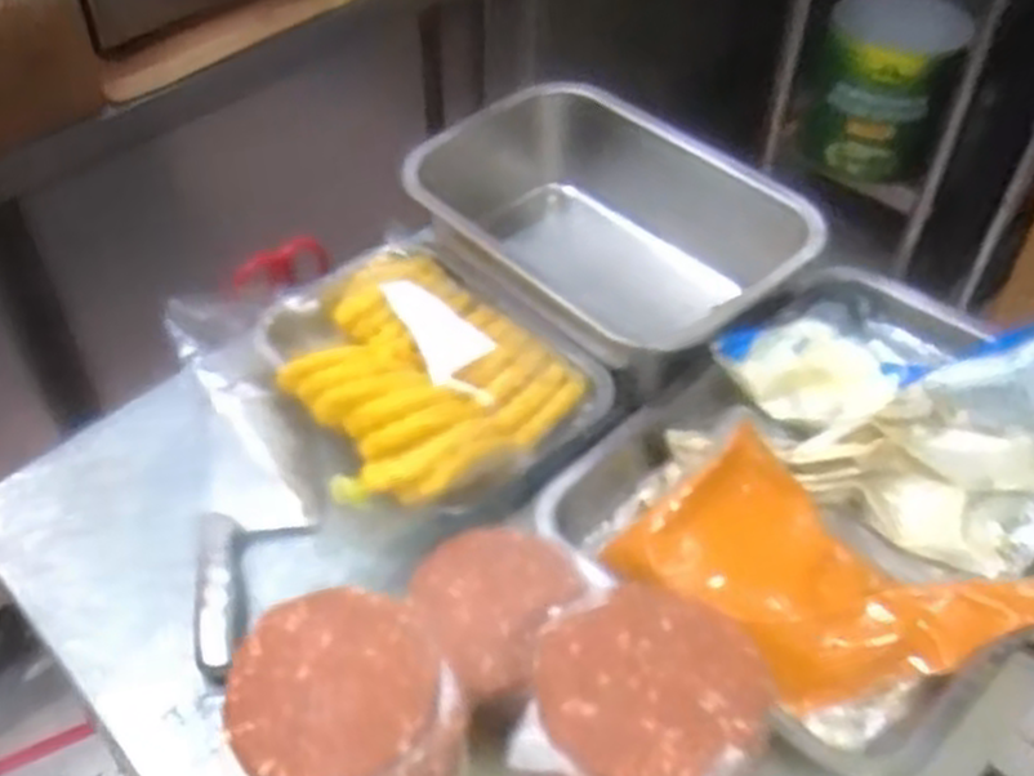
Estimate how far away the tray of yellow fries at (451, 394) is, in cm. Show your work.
Opposite edges: (513, 318), (332, 499)
Actual span ≈ 19.2 cm
Span in pixels = √((513 − 332)² + (499 − 318)²) = 256 px
Focal length ≈ 1040 px
Depth = focal length × actual span ÷ span in pixels = 1040 × 19.2 ÷ 256 = 78.0 cm
